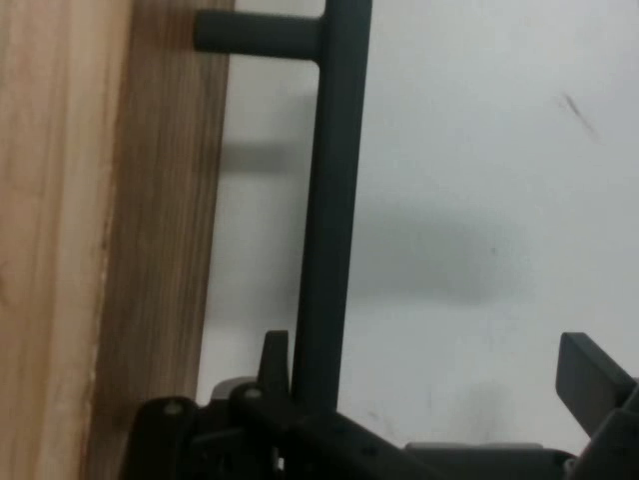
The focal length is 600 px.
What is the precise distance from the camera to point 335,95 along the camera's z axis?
14.1cm

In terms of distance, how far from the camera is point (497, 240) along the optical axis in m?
0.256

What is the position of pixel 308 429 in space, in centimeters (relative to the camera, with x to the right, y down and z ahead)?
(-0.2, 3.4, 10.8)

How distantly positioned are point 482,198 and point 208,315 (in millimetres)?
129

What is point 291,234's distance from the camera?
0.264 meters

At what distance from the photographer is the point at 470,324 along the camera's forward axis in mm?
255

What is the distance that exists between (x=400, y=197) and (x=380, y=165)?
0.016 meters

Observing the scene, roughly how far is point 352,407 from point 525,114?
144 millimetres

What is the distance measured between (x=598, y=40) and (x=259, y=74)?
0.478 feet

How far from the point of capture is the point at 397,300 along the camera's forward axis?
25.7 cm

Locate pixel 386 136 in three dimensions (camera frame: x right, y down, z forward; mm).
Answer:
(29, -44, 261)

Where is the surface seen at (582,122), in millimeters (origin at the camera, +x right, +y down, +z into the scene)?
(110, -49, 257)

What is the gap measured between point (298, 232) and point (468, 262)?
2.92 inches

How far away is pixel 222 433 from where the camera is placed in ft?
0.393

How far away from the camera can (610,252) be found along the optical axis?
0.829 feet

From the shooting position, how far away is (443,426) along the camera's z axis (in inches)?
9.97

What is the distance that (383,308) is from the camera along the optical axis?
0.257 meters

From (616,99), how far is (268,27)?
0.172 meters
